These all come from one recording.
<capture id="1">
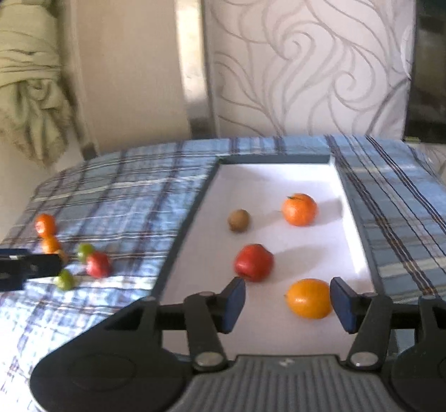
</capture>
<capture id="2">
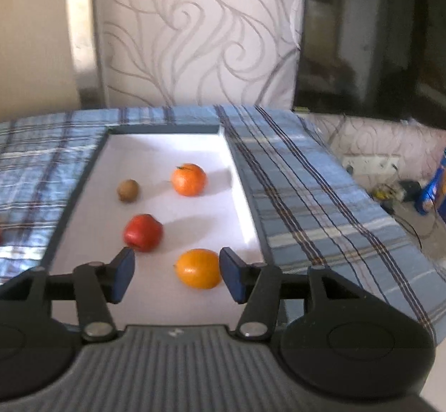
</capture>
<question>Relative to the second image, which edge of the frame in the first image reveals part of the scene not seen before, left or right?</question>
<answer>Left.</answer>
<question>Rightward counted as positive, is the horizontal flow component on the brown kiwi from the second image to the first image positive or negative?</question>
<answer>Positive.</answer>
